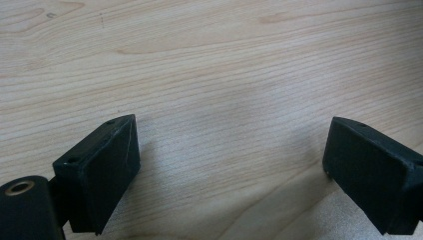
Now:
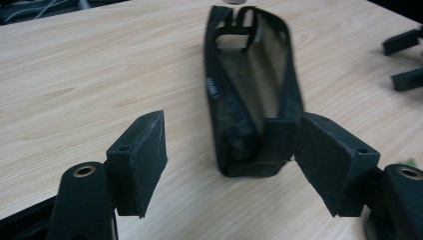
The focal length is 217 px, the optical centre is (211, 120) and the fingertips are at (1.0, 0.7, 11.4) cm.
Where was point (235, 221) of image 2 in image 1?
out of view
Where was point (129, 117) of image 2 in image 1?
[284, 44]
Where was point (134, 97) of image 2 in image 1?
[288, 11]
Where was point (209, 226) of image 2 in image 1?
out of view
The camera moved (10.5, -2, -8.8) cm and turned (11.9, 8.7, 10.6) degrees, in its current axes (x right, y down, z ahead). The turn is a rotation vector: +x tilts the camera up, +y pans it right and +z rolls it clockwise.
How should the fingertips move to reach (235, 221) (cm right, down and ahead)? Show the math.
Match in image 1: out of view, so can't triangulate
Estimated depth ≈ 17.1 cm
Right of the camera = (x − centre x) × depth / focal length = (235 − 211) × 17.1 / 217 = 1.9 cm
Down from the camera = (y − centre y) × depth / focal length = (221 − 120) × 17.1 / 217 = 8.0 cm
Offset = (right, down, depth) − fingertips = (1.9, 8.0, 17.1) − (1.0, 0.7, 11.4) = (0.9, 7.3, 5.7) cm
Is that point where the fingertips would close? no
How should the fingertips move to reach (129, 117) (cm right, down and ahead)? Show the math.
Match in image 1: (284, 44)
Lens distortion: small
Corrected for the turn = (284, 44) rotated by (-11.9, -8.7, -10.6) degrees = (236, 85)
Disparity in x = 236 − 129 = 107 px
Pixels from centre = 236 − 211 = 25 px
Depth = (focal length × move right − pixels from centre × move ahead) / disparity = (217 × 10.5 − 25 × (-8.8)) / 107 = (2278.5 − (-220)) / 107 = 2498.5 / 107 = 23.4 cm
Right of the camera = (x − centre x) × depth / focal length = (129 − 211) × 23.4 / 217 = -8.8 cm
Down from the camera = (y − centre y) × depth / focal length = (117 − 120) × 23.4 / 217 = -0.3 cm
Offset = (right, down, depth) − fingertips = (-8.8, -0.3, 23.4) − (1.0, 0.7, 11.4) = (-9.8, -1.0, 12.0) cm
Is that point where the fingertips would close? no
